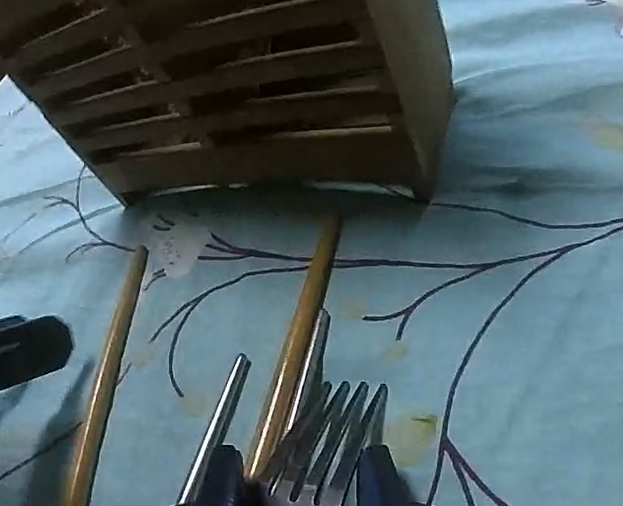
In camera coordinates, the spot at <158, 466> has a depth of 14cm.
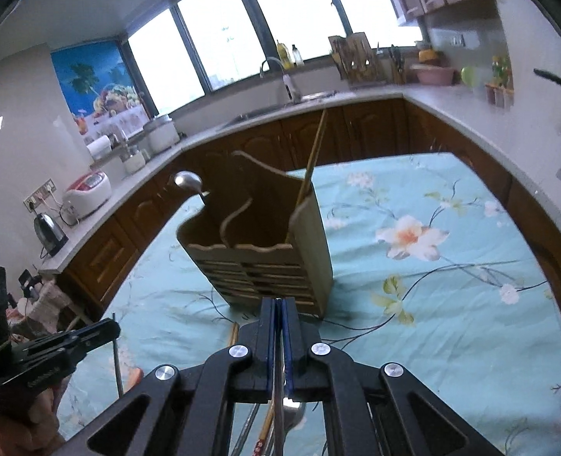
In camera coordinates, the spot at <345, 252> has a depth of 34cm.
